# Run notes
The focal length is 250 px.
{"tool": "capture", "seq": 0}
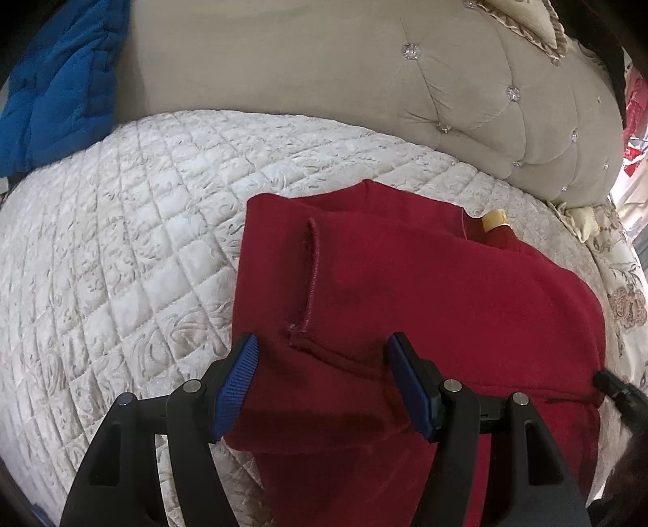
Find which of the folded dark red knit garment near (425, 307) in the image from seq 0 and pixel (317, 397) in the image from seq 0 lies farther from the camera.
the folded dark red knit garment near (425, 307) in the image from seq 0

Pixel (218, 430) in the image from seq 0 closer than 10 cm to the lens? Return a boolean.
true

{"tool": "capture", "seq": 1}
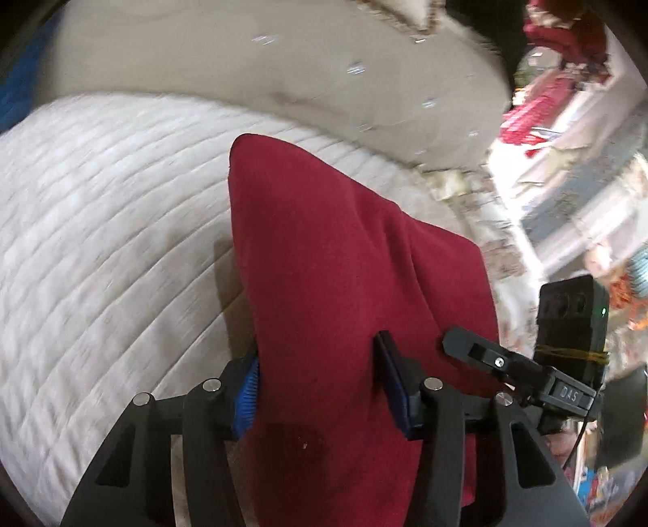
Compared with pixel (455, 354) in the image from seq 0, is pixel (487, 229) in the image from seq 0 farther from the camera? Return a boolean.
true

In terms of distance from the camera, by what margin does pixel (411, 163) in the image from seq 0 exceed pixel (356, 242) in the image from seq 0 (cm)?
12.9 cm

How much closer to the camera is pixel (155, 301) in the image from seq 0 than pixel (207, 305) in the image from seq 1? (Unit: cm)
4.3 cm

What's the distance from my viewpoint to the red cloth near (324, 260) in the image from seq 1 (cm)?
13.0 cm

